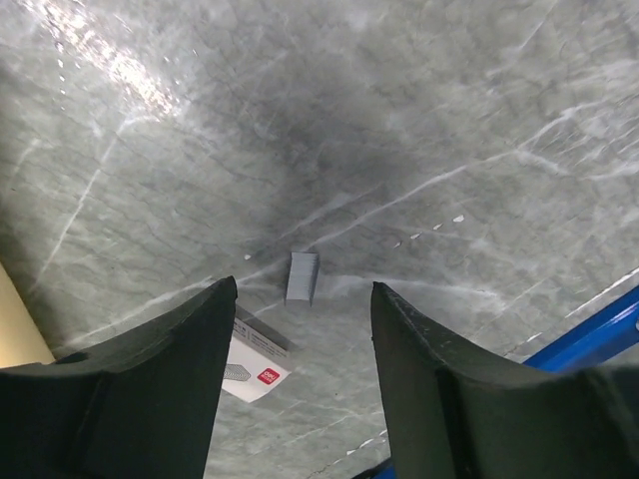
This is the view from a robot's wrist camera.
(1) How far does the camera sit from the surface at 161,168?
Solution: 14.7 centimetres.
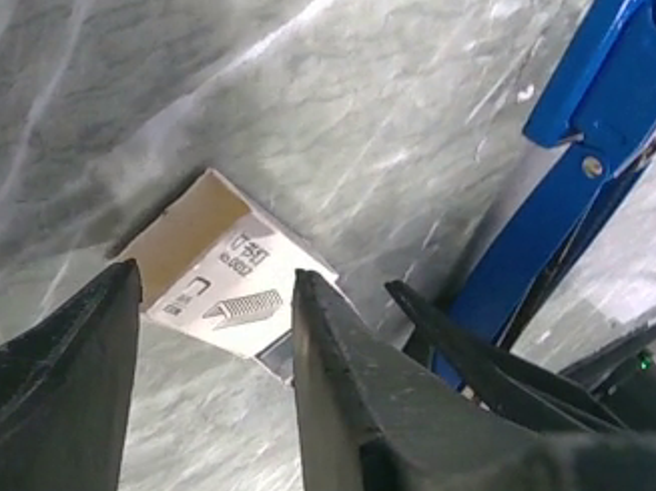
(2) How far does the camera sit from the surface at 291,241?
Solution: 16.6 centimetres.
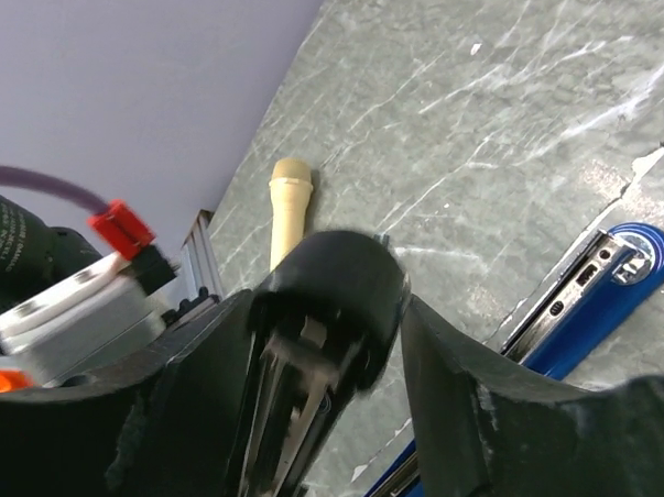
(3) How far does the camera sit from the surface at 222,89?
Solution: 66.4 centimetres.
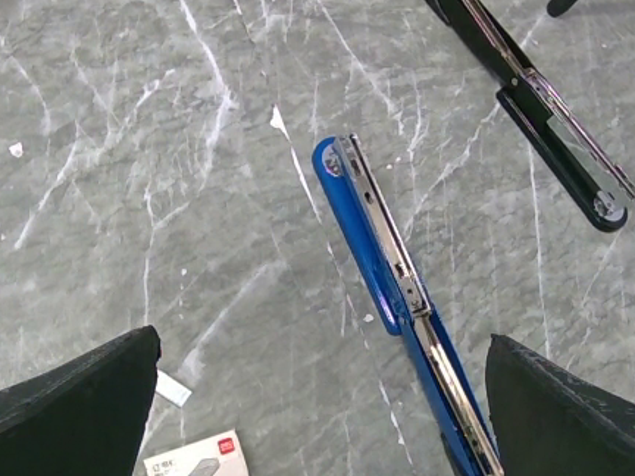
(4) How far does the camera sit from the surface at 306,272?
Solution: 39.9 centimetres.
